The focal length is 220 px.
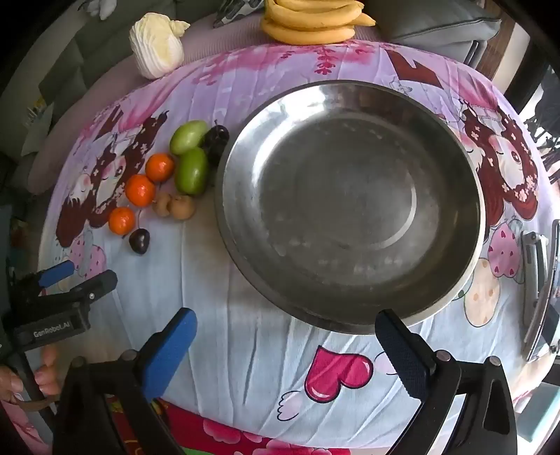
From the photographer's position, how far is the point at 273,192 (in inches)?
7.44

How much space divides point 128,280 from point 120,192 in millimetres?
136

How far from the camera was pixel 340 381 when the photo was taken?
141 mm

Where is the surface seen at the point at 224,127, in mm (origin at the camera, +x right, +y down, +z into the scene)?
(-64, -128, 202)

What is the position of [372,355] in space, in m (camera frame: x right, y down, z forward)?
(0.069, 0.086, 0.142)

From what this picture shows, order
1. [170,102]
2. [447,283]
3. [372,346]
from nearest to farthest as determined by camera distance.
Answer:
[447,283] → [372,346] → [170,102]

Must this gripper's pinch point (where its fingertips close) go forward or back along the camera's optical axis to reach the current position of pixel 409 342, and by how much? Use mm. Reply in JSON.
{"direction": "back", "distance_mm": 58}

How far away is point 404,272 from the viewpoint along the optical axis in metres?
0.154

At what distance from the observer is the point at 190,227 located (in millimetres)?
197

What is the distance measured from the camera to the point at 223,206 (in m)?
0.162

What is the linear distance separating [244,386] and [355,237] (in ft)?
0.519

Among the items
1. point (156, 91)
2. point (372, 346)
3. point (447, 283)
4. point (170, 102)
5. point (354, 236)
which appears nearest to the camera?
point (447, 283)

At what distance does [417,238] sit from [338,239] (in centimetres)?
7.0

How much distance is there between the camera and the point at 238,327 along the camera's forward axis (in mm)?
166

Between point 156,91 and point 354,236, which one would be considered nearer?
point 354,236

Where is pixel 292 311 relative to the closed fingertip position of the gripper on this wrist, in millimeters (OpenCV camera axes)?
(4, 7, 7)

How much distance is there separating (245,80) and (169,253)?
254mm

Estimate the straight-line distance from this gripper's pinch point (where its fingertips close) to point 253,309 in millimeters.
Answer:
48

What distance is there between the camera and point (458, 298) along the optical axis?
0.136 m

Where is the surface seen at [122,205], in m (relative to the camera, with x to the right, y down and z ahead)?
(-0.220, -0.054, 0.231)

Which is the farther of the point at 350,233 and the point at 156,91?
the point at 156,91

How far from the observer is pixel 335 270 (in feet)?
0.543

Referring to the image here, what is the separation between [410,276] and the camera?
0.497ft

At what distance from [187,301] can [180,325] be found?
105mm

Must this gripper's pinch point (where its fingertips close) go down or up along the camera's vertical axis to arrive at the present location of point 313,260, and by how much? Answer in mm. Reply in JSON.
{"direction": "up", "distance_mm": 24}

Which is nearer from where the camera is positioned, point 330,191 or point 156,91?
point 330,191

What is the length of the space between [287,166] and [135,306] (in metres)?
0.219
